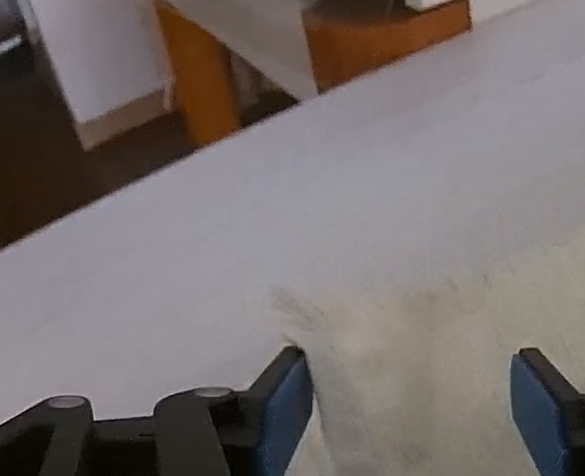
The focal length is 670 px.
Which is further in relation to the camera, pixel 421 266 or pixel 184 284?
pixel 184 284

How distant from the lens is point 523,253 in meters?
0.227

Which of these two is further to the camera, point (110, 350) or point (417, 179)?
point (417, 179)

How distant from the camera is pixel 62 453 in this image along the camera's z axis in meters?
0.085

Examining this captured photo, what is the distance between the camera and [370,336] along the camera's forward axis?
0.208 m

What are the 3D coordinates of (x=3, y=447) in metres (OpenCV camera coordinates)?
(-0.042, 0.030, 0.086)

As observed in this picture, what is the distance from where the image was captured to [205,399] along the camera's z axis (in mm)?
107

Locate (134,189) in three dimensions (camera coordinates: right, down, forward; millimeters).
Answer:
(-83, -24, 338)

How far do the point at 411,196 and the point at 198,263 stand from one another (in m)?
0.093

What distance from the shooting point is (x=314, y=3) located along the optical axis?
42.5cm

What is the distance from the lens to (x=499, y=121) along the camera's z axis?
302mm

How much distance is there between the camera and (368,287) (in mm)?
238

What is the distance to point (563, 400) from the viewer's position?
104mm

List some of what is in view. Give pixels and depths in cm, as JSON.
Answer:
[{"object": "white table", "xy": [139, 289], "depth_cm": 27.3}]

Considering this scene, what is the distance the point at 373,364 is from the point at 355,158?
13.2 centimetres

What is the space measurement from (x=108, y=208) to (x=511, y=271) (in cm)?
20.3

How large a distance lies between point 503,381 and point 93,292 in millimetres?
174
